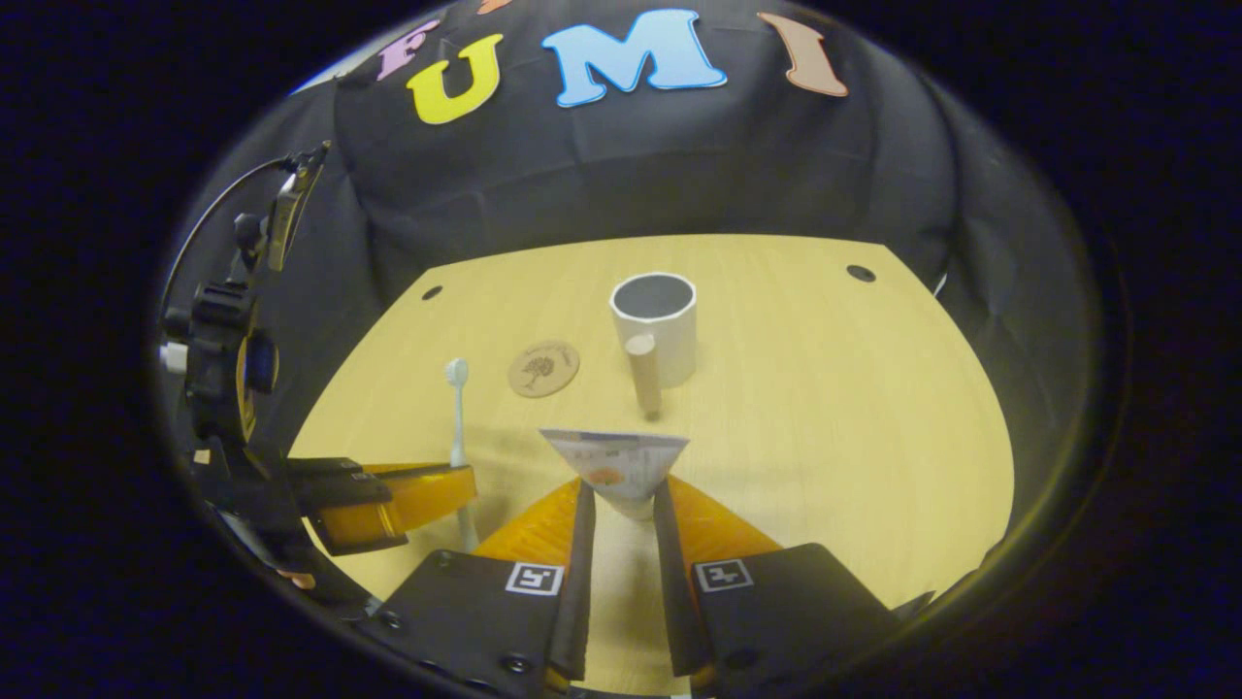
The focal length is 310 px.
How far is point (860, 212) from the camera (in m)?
0.450
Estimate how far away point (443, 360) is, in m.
0.430
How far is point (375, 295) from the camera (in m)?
0.713
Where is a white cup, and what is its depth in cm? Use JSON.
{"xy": [653, 302], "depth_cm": 31.8}
